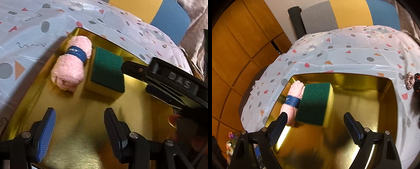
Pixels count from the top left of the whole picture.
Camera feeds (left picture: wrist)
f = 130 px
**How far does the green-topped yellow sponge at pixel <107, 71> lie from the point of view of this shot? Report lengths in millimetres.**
241 millimetres

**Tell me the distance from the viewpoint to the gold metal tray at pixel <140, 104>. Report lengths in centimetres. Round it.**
29 centimetres

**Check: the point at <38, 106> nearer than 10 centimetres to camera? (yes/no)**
No

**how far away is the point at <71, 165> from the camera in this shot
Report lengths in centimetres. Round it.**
15 centimetres

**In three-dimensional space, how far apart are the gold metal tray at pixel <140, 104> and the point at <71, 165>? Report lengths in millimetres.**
205 millimetres

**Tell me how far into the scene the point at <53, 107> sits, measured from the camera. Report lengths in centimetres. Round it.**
18 centimetres

